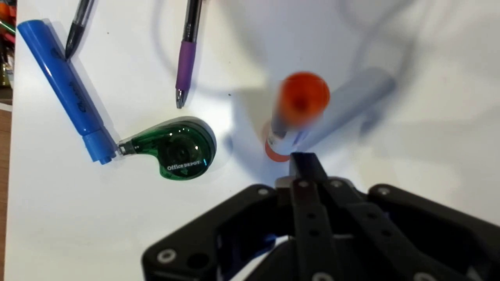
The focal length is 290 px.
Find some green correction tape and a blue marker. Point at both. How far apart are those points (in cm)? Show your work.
Green correction tape: pixel (185, 150), depth ≈ 24.2 cm
Blue marker: pixel (64, 88), depth ≈ 23.4 cm
Gap across the image ≈ 11.0 cm
Depth gap = 24.2 - 23.4 = 0.8 cm
Distance = √(gap across the image² + depth gap²) = √(11.0² + 0.8²) = 11.0 cm
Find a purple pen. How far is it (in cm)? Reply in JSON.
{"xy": [186, 64], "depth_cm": 23.9}
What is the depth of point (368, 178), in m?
0.275
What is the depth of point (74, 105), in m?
0.238
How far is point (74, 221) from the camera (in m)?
0.283
